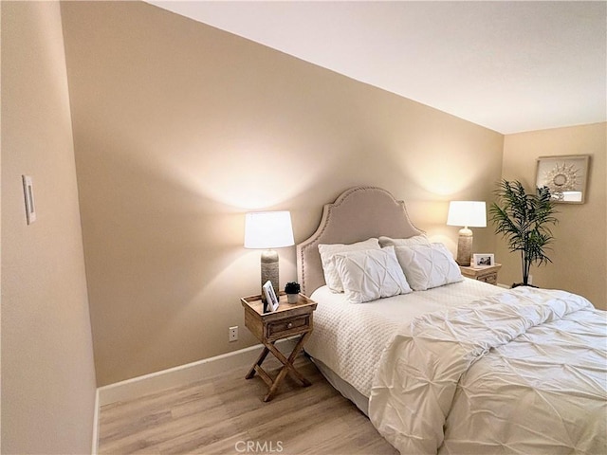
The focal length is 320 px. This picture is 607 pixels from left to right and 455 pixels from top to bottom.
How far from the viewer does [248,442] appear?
6.29 ft

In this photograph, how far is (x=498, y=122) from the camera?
155 inches

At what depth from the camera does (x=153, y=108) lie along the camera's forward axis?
86.1 inches

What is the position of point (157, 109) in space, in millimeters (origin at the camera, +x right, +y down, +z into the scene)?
(-989, -802, 2203)

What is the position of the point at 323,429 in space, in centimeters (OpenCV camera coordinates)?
(13, 125, 201)

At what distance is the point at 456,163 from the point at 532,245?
1266 millimetres

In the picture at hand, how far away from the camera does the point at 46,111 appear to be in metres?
1.21

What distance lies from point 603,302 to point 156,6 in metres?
5.04

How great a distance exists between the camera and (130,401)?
226cm

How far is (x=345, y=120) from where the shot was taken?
9.91ft

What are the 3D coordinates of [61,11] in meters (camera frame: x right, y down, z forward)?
(-1.39, -1.24, 1.86)

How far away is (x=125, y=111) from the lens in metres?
2.10

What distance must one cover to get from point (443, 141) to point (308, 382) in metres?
2.99

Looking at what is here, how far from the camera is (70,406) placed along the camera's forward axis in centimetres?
121

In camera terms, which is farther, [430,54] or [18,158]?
[430,54]

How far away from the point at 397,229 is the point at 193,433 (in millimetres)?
2484

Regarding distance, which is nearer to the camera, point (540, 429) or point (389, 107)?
point (540, 429)

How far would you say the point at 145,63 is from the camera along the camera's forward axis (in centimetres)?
213

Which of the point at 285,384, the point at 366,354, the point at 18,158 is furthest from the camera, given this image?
the point at 285,384

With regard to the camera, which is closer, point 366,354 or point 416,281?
point 366,354

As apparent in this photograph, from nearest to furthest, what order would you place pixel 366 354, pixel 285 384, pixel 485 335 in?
pixel 485 335 → pixel 366 354 → pixel 285 384

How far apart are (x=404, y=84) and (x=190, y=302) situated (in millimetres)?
2712

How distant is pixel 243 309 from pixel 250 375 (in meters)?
0.51
